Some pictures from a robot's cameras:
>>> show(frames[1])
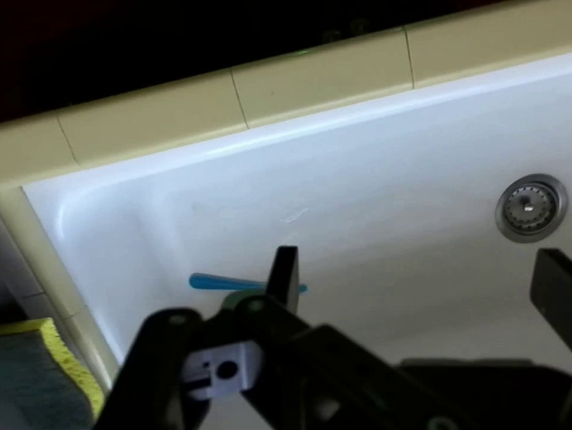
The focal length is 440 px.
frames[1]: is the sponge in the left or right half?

Left.

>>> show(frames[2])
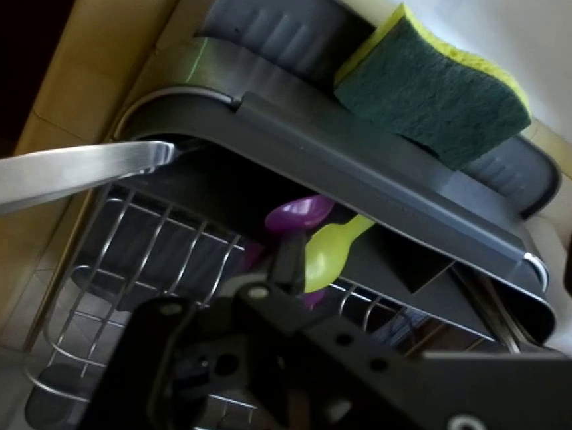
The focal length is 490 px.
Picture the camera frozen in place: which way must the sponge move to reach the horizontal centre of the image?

Left.

